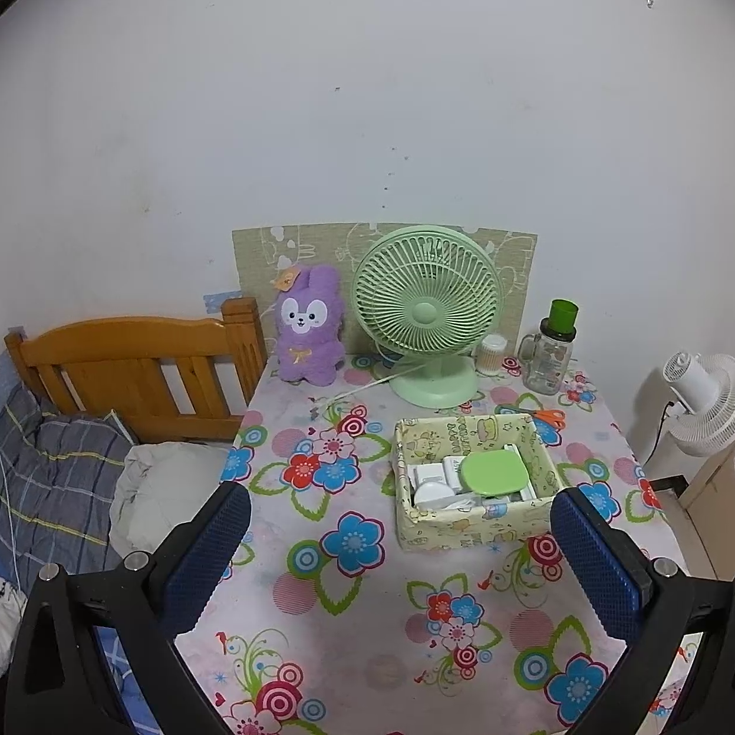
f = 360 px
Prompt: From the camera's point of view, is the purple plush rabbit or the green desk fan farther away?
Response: The purple plush rabbit is deeper.

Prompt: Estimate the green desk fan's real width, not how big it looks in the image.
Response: About 21.0 centimetres across.

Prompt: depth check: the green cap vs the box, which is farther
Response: That's the green cap.

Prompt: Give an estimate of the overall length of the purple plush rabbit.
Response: Best guess, 21.9 centimetres.

